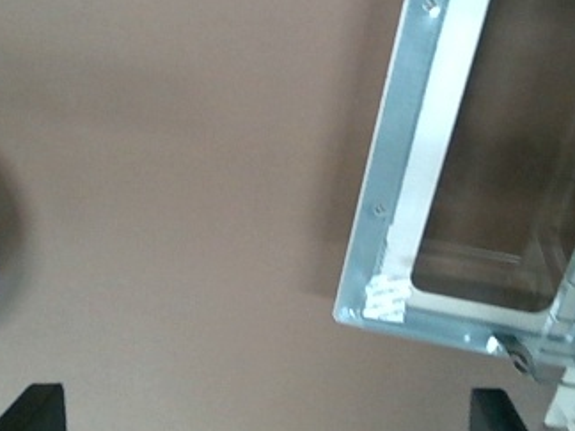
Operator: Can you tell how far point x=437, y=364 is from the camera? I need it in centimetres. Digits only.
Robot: 49.5
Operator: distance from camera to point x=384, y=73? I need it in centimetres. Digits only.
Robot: 38.6
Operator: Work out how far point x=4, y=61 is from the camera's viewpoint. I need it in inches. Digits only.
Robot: 15.9
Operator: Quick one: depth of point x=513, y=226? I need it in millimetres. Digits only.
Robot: 430
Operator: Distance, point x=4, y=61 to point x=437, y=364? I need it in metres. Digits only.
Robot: 0.350
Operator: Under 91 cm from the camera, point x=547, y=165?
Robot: Yes
